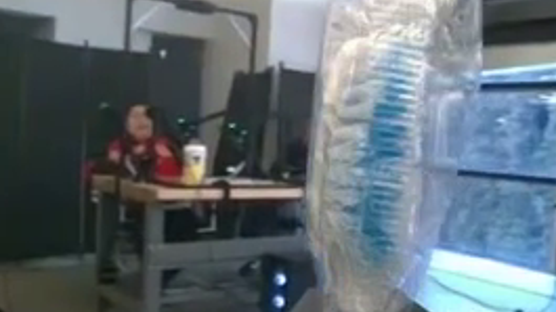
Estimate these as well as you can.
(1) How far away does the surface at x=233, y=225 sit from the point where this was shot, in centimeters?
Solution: 360.9 cm from the camera.
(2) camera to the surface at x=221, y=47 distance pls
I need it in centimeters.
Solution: The camera is 508.1 cm from the surface at x=221, y=47.
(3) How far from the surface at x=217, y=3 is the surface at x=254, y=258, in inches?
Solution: About 90.1 in, straight-line.
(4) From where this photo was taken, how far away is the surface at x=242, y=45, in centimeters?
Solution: It's 514.5 cm away.
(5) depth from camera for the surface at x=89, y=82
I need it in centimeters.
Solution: Roughly 465.2 cm.
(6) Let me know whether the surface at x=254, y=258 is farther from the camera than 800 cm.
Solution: No.
